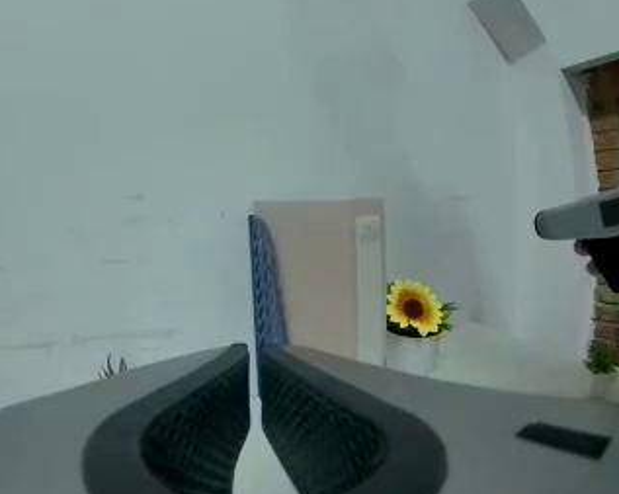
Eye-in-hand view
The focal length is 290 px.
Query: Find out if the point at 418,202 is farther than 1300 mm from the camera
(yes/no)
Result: no
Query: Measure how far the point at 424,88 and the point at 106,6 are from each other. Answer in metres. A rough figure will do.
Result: 0.64 m
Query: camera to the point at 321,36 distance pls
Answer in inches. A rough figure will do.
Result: 18 in
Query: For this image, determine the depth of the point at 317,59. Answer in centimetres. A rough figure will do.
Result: 46 cm
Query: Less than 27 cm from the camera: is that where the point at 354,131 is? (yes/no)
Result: no
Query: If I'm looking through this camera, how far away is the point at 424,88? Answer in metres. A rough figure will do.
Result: 0.59 m
